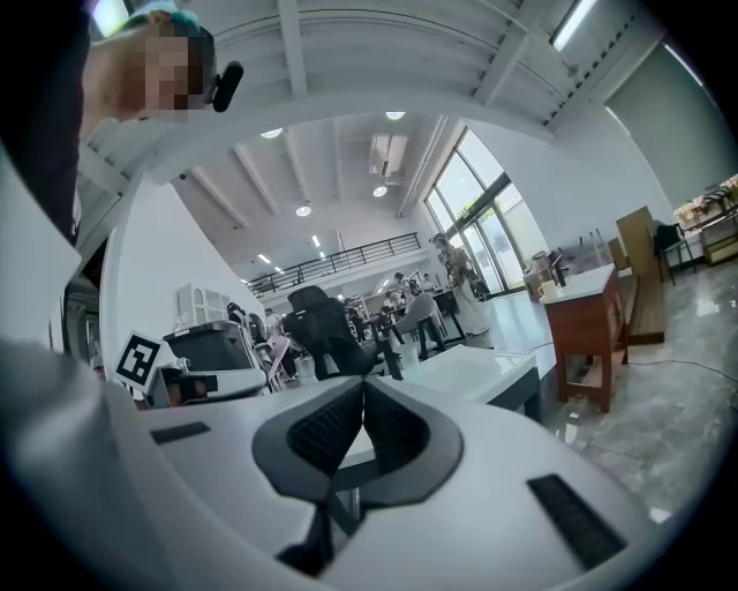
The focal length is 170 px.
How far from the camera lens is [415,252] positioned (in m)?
6.333

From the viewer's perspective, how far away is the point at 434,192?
5.212 meters

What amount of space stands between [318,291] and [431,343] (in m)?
0.842

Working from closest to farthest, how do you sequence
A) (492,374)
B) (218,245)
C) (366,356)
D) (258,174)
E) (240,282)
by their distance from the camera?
(492,374) < (366,356) < (240,282) < (258,174) < (218,245)

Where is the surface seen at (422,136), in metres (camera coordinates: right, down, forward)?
(1.495, -4.182, 3.669)

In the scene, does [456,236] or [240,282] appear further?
[456,236]

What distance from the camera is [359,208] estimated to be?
6.426 m

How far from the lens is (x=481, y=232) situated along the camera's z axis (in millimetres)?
4102

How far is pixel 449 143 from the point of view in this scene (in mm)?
3444

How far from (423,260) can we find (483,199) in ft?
10.184

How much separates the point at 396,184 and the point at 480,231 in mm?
3159

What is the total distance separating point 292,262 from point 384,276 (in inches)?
142.25

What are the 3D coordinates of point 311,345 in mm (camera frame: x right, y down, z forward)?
(-392, 383, 1178)

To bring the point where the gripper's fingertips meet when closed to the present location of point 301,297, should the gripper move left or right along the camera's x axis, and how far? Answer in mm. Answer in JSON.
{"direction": "left", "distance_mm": 429}

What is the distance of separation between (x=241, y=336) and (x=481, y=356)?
158.4cm

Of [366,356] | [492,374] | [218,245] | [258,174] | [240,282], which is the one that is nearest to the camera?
[492,374]

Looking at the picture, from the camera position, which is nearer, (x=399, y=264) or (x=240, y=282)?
(x=240, y=282)

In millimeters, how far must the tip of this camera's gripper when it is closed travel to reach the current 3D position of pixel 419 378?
607

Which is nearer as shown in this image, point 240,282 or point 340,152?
point 240,282

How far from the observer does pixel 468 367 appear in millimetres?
524

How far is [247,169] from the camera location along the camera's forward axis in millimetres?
3784

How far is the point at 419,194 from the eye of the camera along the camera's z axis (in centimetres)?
550.0

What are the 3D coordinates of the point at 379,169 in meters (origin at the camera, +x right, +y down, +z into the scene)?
(0.369, -3.544, 4.428)

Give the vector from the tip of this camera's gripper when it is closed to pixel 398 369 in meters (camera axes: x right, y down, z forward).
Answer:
(0.129, 0.252, 0.535)

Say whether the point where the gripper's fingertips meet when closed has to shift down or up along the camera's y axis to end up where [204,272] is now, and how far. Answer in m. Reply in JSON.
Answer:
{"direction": "up", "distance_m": 0.359}

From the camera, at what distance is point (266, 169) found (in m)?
4.187

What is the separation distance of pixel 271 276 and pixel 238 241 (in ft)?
5.971
